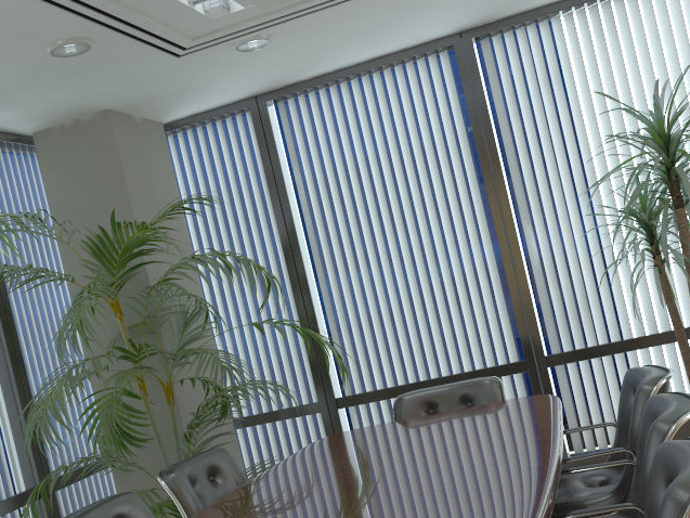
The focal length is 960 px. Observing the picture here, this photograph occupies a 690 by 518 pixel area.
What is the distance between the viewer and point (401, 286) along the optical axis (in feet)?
22.4

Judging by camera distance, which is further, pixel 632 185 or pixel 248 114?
pixel 248 114

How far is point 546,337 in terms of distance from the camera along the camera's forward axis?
6.60 meters

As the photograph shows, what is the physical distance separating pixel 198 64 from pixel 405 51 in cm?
156

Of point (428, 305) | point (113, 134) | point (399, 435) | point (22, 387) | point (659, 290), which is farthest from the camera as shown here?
point (428, 305)

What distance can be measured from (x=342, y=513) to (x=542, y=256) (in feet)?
12.3

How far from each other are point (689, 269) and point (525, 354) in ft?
4.58

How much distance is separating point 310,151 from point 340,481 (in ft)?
12.0

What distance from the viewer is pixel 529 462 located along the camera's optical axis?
11.0ft

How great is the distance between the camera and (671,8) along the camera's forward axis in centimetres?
633

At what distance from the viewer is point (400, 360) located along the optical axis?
6876 mm

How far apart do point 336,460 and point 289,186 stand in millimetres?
3065

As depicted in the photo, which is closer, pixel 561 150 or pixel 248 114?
pixel 561 150

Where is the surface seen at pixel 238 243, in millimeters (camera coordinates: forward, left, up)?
(7119, 791, 114)

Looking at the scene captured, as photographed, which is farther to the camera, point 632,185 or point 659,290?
point 632,185

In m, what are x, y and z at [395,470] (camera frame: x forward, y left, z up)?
(3.74, -0.20, -0.84)

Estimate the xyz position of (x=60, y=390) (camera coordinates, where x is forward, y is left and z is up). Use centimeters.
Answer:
(484, 146, -67)

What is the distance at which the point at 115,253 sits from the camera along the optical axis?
5.40 m

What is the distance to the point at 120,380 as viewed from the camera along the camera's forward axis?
4.73 metres

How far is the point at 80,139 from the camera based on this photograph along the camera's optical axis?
6402mm

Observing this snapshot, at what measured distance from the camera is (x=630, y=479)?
3.84 metres

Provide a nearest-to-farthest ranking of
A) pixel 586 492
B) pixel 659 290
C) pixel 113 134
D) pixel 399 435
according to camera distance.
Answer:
pixel 586 492
pixel 399 435
pixel 659 290
pixel 113 134

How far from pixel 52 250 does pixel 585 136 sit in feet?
12.3
